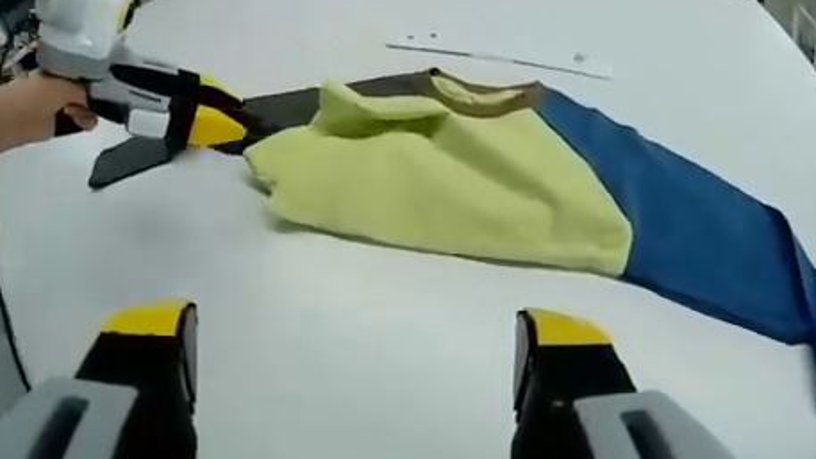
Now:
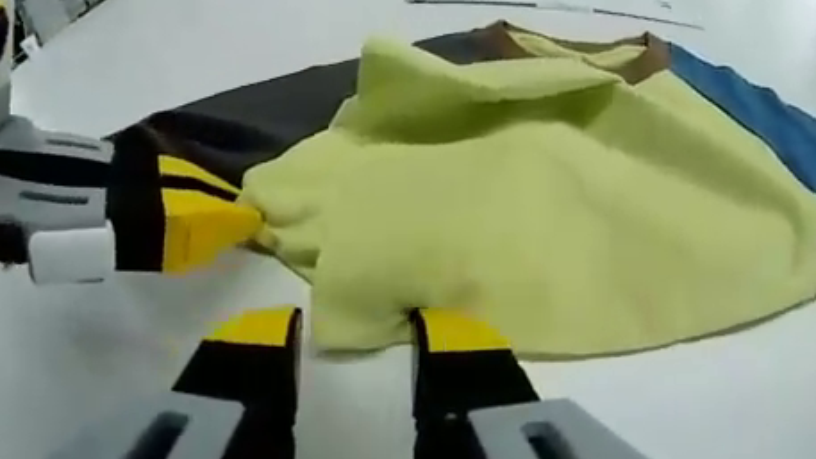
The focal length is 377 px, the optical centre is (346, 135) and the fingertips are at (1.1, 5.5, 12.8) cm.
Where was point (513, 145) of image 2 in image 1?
[380, 143]
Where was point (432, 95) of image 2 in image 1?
[351, 113]
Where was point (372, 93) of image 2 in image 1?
[325, 109]
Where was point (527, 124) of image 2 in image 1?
[396, 133]
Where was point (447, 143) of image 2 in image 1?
[354, 139]
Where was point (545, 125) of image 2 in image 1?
[407, 135]
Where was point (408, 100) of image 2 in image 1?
[339, 115]
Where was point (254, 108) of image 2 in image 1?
[274, 108]
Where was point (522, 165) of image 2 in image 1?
[382, 152]
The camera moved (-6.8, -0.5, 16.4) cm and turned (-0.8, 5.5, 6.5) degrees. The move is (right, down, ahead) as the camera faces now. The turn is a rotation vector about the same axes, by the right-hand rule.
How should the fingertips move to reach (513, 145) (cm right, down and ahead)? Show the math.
In image 1: (380, 143)
Lens distortion: too large to triangulate
Estimated depth: about 14.3 cm
Right of the camera: about 6.8 cm
Down from the camera: about 0.4 cm
From the fingertips = (right, down, depth) - fingertips = (6.8, 0.4, 14.3) - (1.1, 5.5, 12.8) = (5.7, -5.1, 1.5) cm
Between the fingers? no
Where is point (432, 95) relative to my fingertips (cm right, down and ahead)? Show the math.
In image 1: (351, 113)
Lens distortion: small
Corrected for the turn = (351, 113) rotated by (0.8, -5.5, -6.5) degrees = (312, 109)
Shift in x = 312 - 432 = -120 px
Pixels from centre = 312 - 346 = -34 px
Depth = (focal length * move right - pixels from centre * move ahead) / shift = (377 * (-6.8) - (-34) * 16.4) / (-120) = (-2563.6 - (-557.6)) / (-120) = -2006 / (-120) = 16.7 cm
Right of the camera = (x - centre x) * depth / focal length = (432 - 346) * 16.7 / 377 = 3.8 cm
Down from the camera = (y - centre y) * depth / focal length = (95 - 135) * 16.7 / 377 = -1.8 cm
From the fingertips = (right, down, depth) - fingertips = (3.8, -1.8, 16.7) - (1.1, 5.5, 12.8) = (2.7, -7.3, 3.9) cm
Between the fingers? no
